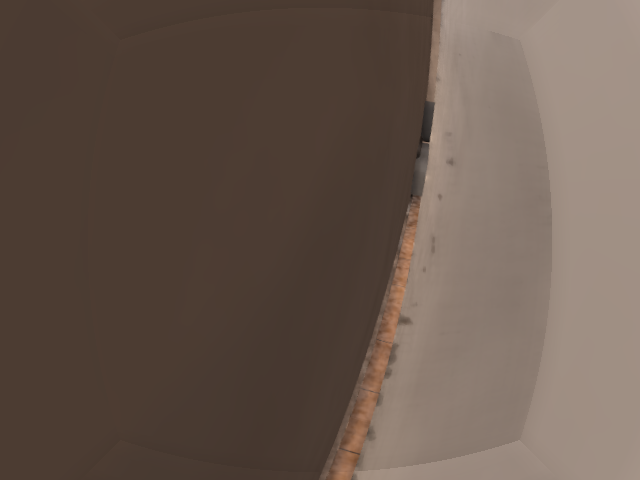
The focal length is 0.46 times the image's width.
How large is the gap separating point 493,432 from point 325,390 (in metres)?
0.30

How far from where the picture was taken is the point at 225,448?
0.357 feet

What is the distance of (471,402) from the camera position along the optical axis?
0.348 ft

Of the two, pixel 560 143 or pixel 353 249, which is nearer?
pixel 560 143

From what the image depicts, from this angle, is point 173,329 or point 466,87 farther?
point 466,87

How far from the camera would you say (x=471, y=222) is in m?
0.21

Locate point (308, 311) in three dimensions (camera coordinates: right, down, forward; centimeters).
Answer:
(-0.8, 4.7, 19.2)

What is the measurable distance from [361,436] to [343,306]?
2.936ft

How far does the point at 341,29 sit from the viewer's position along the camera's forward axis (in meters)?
0.14

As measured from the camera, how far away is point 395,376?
0.57m

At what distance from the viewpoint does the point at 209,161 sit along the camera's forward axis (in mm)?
72

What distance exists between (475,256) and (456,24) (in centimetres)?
66.0

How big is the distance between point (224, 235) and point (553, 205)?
0.351 ft

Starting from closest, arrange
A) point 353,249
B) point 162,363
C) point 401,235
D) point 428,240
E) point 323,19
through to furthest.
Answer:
1. point 162,363
2. point 323,19
3. point 353,249
4. point 428,240
5. point 401,235

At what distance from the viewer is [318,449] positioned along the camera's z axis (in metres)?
0.46

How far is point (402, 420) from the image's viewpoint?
0.908ft

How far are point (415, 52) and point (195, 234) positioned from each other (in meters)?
0.81

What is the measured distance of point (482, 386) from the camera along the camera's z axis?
101mm

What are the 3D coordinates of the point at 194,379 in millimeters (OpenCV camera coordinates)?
(-41, 45, 82)

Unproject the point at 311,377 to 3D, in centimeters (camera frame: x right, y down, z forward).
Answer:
(-0.8, 12.4, 24.7)

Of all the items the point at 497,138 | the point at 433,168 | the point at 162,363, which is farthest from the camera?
the point at 433,168

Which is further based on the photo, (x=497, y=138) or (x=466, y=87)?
(x=466, y=87)

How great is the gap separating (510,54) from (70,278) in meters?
0.22
